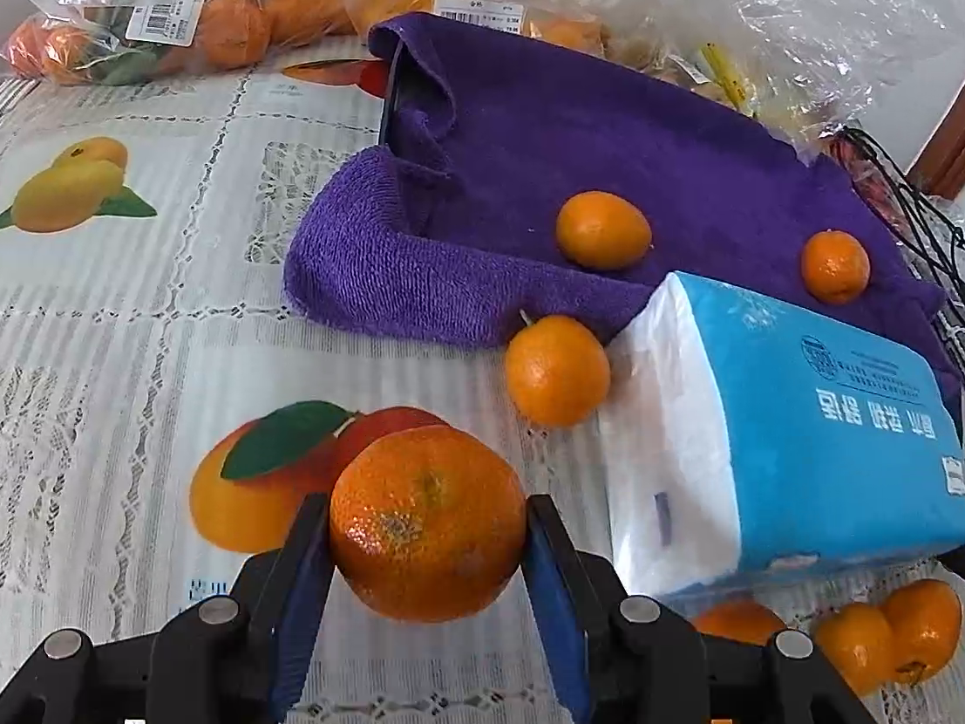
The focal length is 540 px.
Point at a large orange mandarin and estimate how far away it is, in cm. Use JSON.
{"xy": [428, 523], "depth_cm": 9.7}
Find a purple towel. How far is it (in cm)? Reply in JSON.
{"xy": [462, 272], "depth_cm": 15.2}
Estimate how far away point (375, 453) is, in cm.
10.7
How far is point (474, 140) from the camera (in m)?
0.246
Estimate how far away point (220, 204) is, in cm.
19.6
